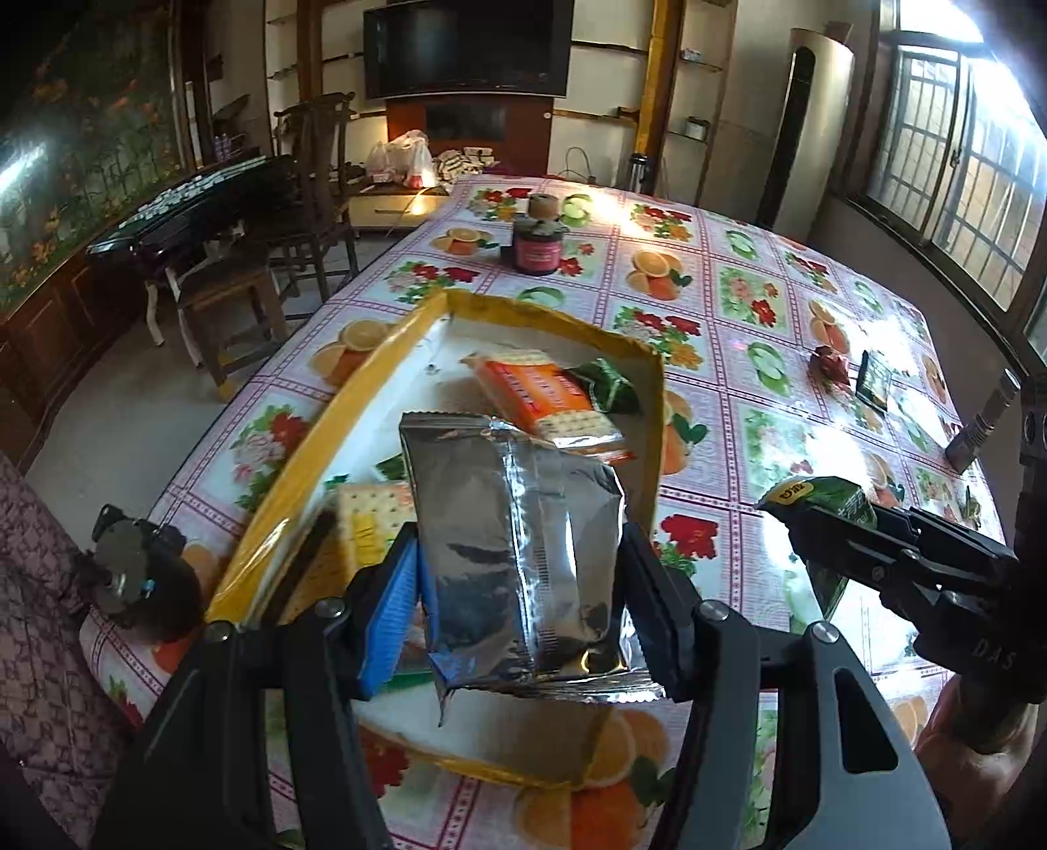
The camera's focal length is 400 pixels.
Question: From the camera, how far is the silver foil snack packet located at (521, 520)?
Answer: 10.7 centimetres

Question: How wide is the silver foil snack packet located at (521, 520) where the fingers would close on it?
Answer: 5.3 centimetres

